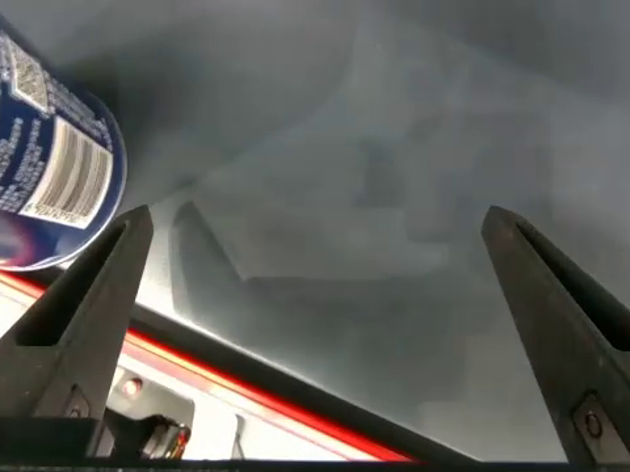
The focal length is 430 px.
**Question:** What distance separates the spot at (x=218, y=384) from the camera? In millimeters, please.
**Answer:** approx. 139mm

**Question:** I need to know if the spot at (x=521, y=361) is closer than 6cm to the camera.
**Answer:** nope

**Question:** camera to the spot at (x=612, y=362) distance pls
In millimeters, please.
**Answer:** approx. 77mm

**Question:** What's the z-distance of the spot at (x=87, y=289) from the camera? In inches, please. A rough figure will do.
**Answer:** approx. 3in

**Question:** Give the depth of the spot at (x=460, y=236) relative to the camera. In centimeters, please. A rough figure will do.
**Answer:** approx. 15cm

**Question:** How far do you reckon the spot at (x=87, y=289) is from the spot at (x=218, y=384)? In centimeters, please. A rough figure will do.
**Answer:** approx. 7cm

